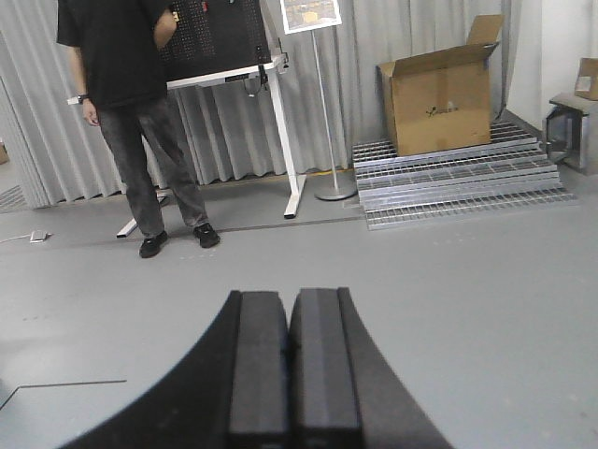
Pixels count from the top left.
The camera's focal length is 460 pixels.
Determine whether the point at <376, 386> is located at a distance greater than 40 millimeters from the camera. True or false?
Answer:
true
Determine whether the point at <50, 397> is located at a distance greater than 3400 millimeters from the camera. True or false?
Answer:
false
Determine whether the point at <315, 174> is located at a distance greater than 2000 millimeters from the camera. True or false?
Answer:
true
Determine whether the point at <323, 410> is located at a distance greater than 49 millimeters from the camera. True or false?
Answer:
true
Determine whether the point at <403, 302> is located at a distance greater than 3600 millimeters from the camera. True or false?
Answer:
false
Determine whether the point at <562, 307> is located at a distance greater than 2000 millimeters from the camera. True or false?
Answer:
false
